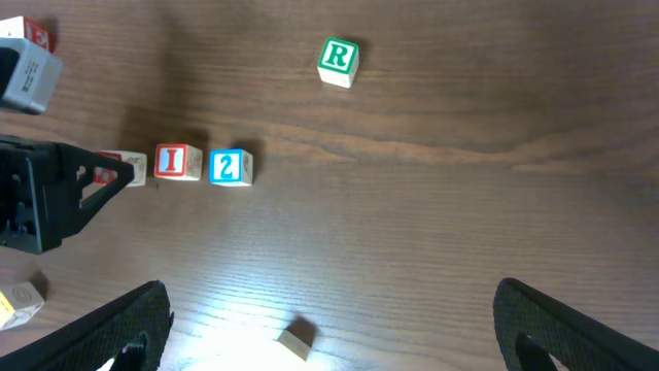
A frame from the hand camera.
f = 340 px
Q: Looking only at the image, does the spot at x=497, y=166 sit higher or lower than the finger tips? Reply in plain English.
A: In the image, the spot at x=497, y=166 appears higher than the finger tips.
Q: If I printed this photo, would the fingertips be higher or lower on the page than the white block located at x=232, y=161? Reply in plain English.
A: The fingertips are lower in the photo.
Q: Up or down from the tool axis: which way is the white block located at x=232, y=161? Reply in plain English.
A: In the tool frame, pointing straight at the white block located at x=232, y=161 requires the gripper to move down.
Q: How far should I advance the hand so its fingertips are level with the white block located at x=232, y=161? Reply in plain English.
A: Depth-wise, along the approach, the white block located at x=232, y=161 lies in front of the fingers by 20.3cm.
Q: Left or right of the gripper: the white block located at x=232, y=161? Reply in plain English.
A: Relative to the gripper, the white block located at x=232, y=161 is on the left.
